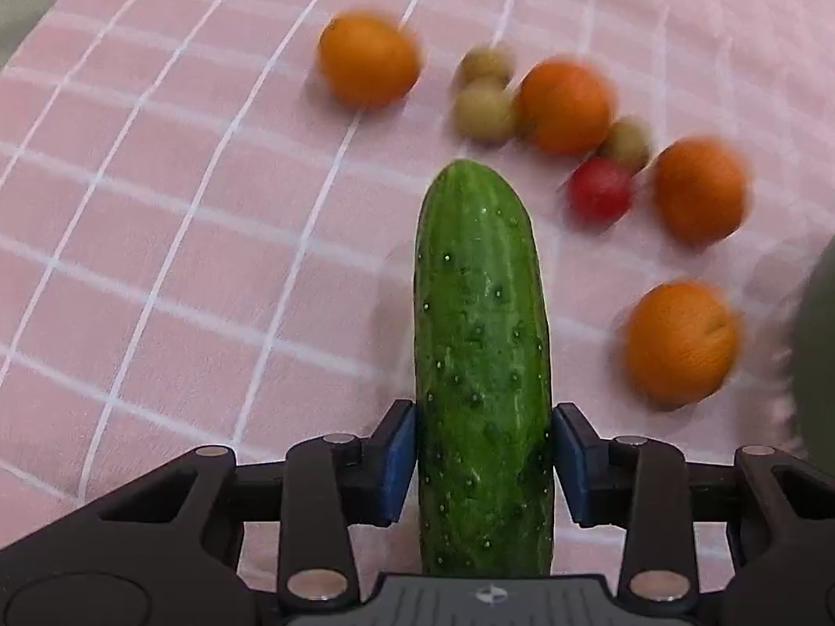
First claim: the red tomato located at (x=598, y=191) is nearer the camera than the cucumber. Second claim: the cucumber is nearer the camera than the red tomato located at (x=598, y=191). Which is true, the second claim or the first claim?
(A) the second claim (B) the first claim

(A) the second claim

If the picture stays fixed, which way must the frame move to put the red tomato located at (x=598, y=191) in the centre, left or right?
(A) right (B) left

(A) right

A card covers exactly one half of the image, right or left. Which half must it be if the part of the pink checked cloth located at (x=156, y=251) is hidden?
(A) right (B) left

(B) left

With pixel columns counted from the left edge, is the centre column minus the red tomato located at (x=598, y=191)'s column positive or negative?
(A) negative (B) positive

(A) negative

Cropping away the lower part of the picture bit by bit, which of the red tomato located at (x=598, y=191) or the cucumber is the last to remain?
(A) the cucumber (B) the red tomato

(B) the red tomato

